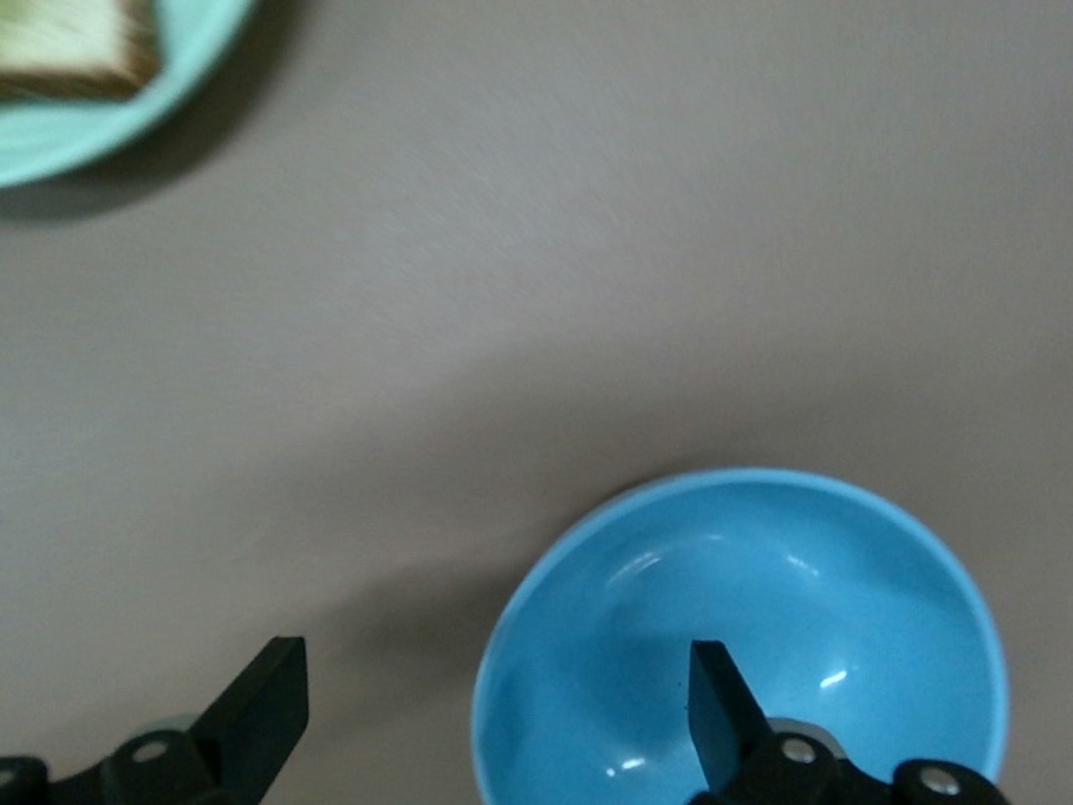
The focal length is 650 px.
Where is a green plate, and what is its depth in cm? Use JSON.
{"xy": [51, 138], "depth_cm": 17.6}
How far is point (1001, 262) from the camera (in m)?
0.200
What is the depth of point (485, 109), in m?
0.192
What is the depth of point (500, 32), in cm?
18.9
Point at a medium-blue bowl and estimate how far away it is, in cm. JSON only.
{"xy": [859, 633], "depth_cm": 19.1}
